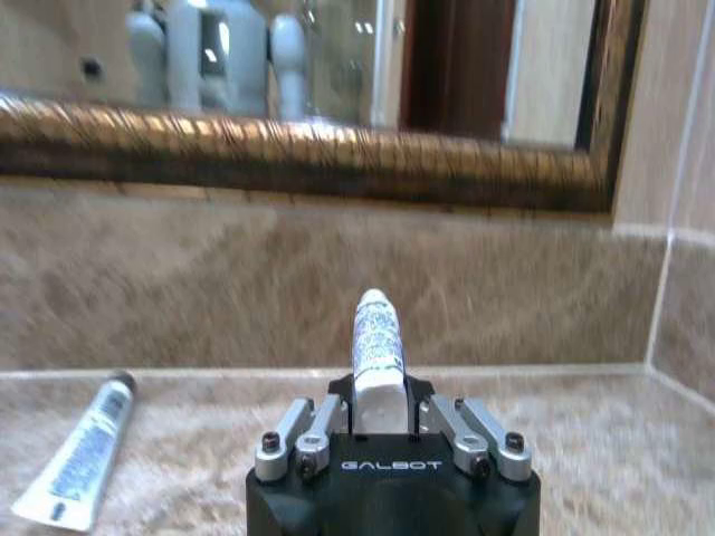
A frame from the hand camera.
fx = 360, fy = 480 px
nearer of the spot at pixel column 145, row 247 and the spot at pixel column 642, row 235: the spot at pixel column 145, row 247
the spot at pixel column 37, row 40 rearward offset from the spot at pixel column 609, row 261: 76 cm
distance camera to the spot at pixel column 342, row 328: 36 cm
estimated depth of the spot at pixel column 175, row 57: 103 cm
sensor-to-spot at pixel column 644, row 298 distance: 41 cm
